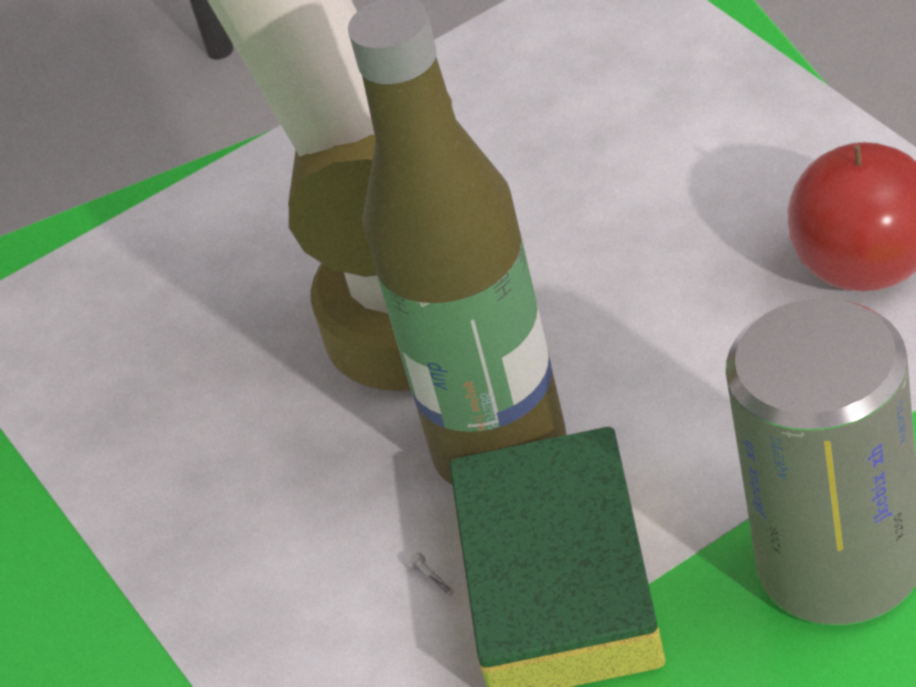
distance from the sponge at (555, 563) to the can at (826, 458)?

13.5 centimetres

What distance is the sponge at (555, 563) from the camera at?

94.2 centimetres

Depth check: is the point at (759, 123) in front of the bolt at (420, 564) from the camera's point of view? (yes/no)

no

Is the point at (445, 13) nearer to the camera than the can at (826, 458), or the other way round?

the can at (826, 458)

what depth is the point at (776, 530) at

90.0 centimetres

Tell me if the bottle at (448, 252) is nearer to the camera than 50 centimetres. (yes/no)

no

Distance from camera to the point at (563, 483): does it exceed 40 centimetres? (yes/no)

yes

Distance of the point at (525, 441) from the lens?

99.6 centimetres

